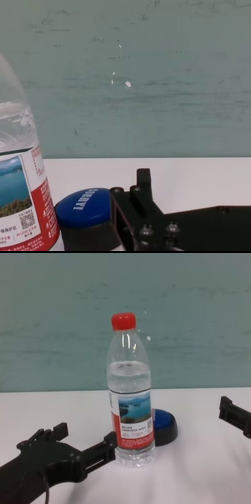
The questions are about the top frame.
estimated depth of the button @ x=85, y=206: 31.6 centimeters
point-to-point distance pixel x=106, y=242–the button @ x=85, y=206: 4.0 centimeters
pixel x=106, y=242 camera distance: 30.1 centimeters
less depth (pixel x=139, y=84 vs pixel x=30, y=242): Pixel x=30, y=242
nearer of pixel x=77, y=171 and pixel x=184, y=230: Pixel x=184, y=230
pixel x=78, y=96 depth value: 53.2 centimeters
sensor-to-pixel x=94, y=37 distance: 49.0 centimeters
